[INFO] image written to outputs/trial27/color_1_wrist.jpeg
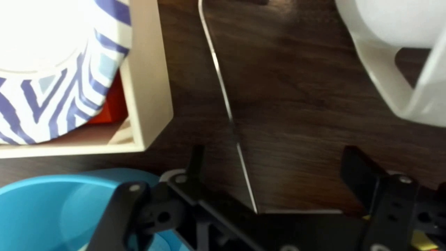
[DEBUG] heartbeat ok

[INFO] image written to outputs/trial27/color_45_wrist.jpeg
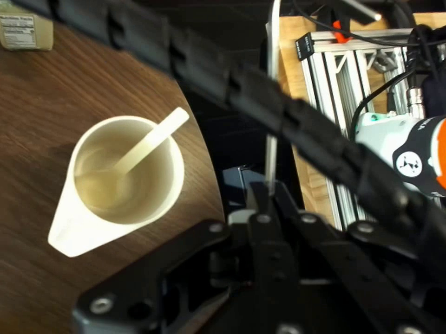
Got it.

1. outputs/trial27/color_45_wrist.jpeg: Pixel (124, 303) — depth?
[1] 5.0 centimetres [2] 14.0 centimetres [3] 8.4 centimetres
3
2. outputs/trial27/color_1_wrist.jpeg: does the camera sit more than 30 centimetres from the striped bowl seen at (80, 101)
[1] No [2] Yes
1
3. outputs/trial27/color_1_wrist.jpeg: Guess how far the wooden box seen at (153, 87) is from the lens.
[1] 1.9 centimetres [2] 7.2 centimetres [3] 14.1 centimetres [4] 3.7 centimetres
3
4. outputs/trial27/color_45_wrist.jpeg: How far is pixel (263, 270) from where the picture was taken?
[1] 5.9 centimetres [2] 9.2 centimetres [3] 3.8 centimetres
2
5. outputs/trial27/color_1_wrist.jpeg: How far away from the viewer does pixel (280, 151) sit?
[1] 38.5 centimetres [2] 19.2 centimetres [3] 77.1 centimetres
2
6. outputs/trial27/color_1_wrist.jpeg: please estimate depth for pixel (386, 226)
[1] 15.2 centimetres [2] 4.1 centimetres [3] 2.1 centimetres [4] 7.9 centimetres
4
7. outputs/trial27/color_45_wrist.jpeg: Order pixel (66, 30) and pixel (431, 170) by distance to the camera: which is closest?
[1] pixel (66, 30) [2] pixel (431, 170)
1
